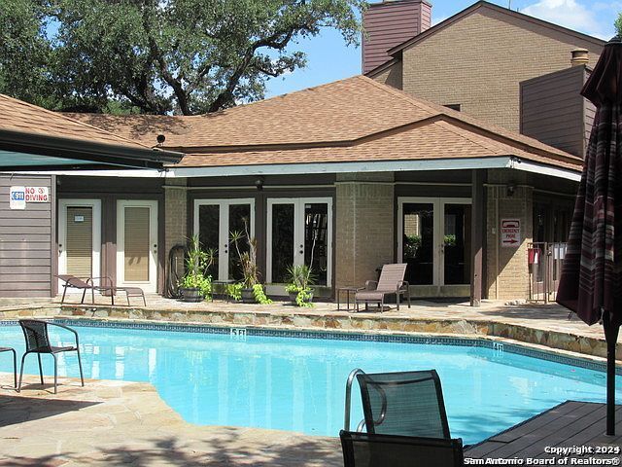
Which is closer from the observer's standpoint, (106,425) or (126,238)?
(106,425)

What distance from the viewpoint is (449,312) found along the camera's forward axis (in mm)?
14742

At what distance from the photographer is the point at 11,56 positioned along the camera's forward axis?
24.4 m

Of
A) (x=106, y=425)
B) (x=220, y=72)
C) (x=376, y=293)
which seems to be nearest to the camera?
(x=106, y=425)

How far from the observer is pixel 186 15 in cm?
2211

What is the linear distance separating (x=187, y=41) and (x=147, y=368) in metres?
12.2

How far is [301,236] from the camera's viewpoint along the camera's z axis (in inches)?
701

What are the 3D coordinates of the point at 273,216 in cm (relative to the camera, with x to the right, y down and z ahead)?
(-84, -38, 1803)

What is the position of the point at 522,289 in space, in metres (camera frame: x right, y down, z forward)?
(4.59, 1.21, 17.34)

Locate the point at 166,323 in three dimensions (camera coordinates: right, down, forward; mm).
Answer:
(-2726, 1698, 15086)

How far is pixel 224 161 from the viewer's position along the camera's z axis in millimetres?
18000

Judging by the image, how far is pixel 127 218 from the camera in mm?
18891

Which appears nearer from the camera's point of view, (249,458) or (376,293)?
(249,458)

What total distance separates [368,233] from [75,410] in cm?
1032

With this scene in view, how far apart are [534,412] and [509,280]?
342 inches

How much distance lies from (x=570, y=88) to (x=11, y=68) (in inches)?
651

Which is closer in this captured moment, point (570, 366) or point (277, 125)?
point (570, 366)

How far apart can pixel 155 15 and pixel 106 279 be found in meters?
7.84

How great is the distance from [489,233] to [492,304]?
5.65 ft

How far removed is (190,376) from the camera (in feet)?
36.3

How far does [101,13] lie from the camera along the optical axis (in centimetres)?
2103

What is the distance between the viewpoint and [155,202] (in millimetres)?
18906

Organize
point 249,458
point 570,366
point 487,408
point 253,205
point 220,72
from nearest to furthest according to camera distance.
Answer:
1. point 249,458
2. point 487,408
3. point 570,366
4. point 253,205
5. point 220,72
